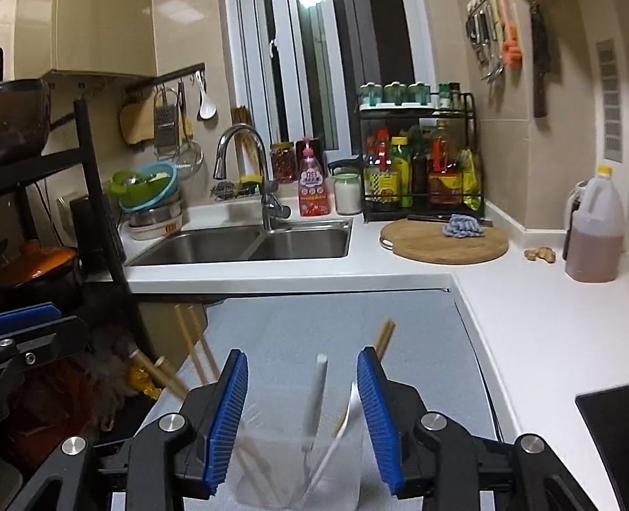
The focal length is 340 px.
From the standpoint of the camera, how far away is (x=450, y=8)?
0.91 m

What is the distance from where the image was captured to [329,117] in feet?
4.08

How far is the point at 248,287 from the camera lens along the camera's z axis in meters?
0.76

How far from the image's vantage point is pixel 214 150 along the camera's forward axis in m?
1.24

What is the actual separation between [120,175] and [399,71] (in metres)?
1.13

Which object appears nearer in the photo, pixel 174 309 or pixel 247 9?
pixel 174 309

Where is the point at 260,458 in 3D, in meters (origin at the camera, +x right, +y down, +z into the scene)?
(-0.048, 0.182, 0.265)

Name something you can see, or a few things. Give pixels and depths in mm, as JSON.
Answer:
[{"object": "fork handle", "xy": [316, 390], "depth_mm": 255}]

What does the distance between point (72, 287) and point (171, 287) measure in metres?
0.26

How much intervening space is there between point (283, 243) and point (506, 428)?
915 millimetres

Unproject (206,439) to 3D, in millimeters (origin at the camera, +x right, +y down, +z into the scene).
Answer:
(-25, 42, 67)

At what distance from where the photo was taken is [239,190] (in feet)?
3.59

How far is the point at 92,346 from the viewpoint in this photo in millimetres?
831

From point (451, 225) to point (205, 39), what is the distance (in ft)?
3.68

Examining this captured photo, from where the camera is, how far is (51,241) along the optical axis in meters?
0.82

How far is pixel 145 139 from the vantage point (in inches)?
48.80

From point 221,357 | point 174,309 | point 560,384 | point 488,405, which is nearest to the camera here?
point 560,384

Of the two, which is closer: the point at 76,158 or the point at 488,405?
the point at 488,405
